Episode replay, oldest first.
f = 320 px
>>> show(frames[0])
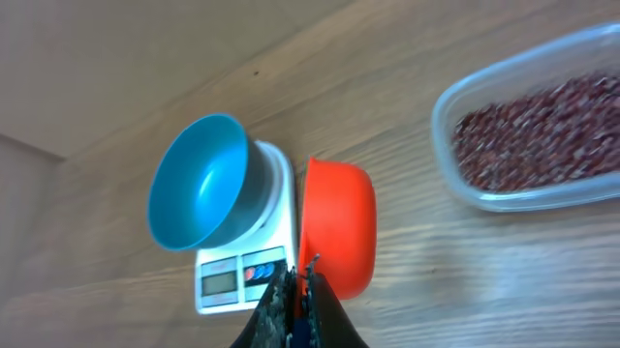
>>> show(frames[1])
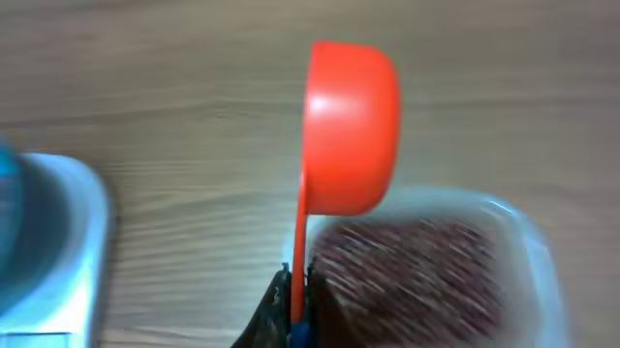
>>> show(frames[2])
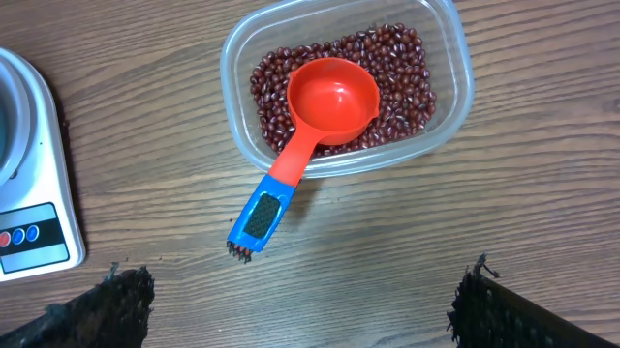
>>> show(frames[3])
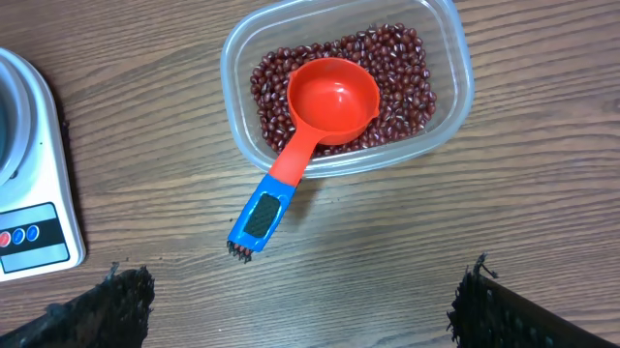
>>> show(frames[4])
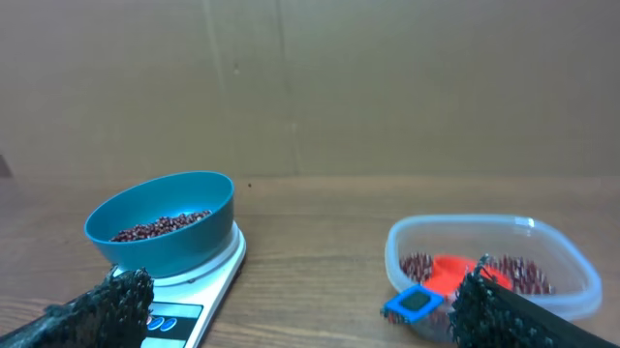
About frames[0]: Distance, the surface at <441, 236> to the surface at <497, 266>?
5.1 cm.
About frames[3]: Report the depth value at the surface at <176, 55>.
29.3 cm.
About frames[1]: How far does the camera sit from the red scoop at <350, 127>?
9.1 cm.
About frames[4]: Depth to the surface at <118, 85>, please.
67.5 cm.
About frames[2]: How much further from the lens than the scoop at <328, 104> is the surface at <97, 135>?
5.9 cm.
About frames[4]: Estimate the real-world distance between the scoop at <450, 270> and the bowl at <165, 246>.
27.1 cm.
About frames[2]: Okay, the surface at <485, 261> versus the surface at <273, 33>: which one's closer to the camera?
The surface at <273, 33>.
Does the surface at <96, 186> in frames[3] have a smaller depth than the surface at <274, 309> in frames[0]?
No.
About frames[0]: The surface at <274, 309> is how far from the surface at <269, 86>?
49.1 cm.
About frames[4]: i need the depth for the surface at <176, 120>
67.9 cm.
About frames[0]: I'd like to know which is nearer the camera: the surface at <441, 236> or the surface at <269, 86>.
The surface at <441, 236>.
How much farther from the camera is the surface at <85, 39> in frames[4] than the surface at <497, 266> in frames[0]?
38.5 cm.
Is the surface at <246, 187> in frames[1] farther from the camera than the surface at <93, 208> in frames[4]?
No.
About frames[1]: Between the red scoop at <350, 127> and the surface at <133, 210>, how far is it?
29.1 cm.
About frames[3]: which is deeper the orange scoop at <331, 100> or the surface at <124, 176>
The surface at <124, 176>.
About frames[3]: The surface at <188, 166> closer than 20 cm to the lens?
No.
